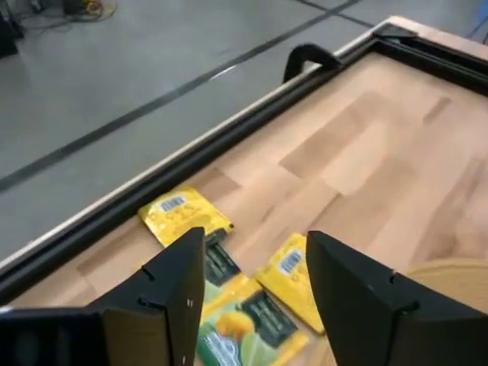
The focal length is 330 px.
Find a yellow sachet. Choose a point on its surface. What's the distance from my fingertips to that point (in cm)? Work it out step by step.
Where the fingertips would meet: pixel (261, 243), depth ≈ 11.0 cm
Yellow sachet: pixel (181, 211), depth ≈ 31.6 cm
Ahead = object depth − fingertip depth = 31.6 − 11.0 = 20.6 cm
Right of the fingertips ≈ -5.7 cm
Down from the fingertips ≈ 0.6 cm
Total distance = √(ahead² + right² + down²) = √(20.6² + (-5.7)² + 0.6²) = 21.4 cm
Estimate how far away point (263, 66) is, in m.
2.179
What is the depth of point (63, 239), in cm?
28.8
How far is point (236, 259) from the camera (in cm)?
29.6
